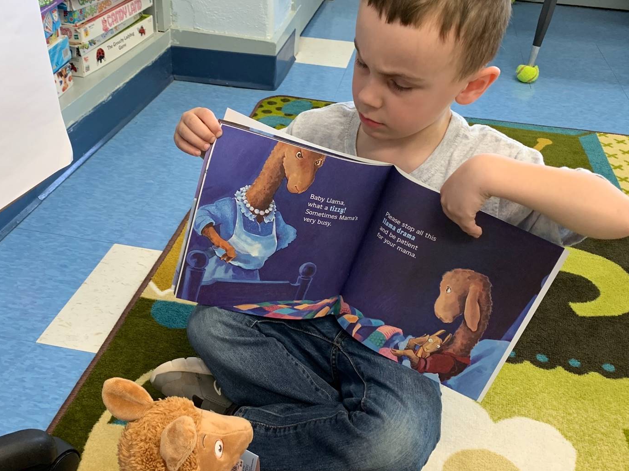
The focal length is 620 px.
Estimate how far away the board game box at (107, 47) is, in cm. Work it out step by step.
Opposite edges: (72, 68), (153, 24)
Physical size ≈ 22.0 cm
Size in pixels = sqrt((153 - 72)^2 + (68 - 24)^2) = 92 px
Depth = focal length * physical size / size in pixels = 620 * 22.0 / 92 = 148.3 cm
